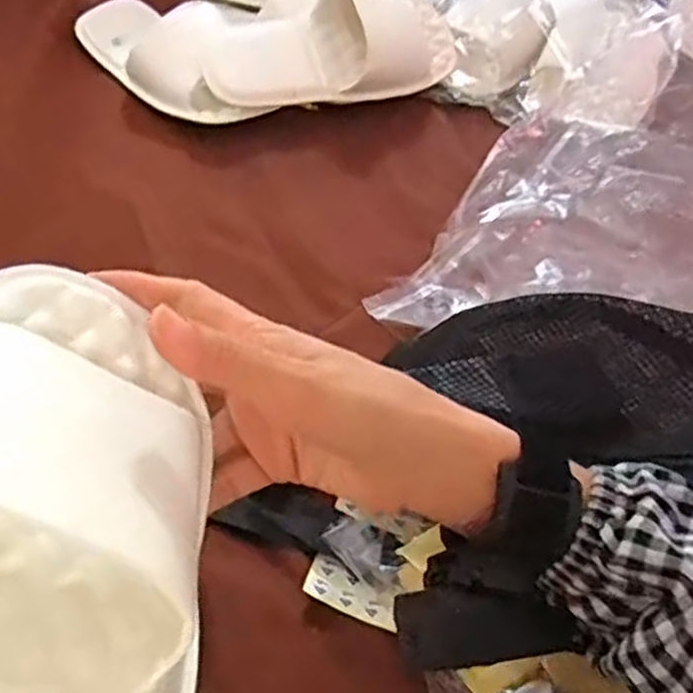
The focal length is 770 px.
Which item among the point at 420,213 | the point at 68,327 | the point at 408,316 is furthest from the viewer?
the point at 420,213

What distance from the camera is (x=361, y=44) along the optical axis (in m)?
0.664

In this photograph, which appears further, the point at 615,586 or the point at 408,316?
the point at 408,316

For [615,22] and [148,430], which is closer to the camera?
[148,430]

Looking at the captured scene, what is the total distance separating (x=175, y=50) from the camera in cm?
65.7

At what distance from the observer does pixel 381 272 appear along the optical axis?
550mm

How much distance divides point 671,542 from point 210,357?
7.14 inches

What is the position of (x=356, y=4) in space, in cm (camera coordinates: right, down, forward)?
(0.8, -28.1, 66.8)

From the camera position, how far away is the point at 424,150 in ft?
2.167

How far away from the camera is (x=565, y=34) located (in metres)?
0.708

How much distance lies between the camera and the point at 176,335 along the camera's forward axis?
0.863ft

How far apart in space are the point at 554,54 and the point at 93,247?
1.400 ft

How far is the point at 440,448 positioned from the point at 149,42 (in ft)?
1.708

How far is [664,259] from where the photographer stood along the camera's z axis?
541 millimetres

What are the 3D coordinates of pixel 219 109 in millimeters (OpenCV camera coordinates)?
(-105, -194, 656)

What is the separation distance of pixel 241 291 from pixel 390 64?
253mm

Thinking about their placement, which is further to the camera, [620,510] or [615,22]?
[615,22]

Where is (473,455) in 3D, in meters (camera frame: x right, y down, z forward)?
(0.048, 0.042, 0.290)

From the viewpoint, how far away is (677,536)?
0.290 metres

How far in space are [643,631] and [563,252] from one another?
1.084 ft

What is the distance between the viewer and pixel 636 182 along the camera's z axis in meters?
0.550

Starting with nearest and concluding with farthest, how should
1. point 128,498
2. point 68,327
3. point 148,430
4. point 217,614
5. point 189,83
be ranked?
1. point 128,498
2. point 148,430
3. point 68,327
4. point 217,614
5. point 189,83

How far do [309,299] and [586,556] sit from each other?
0.306 m
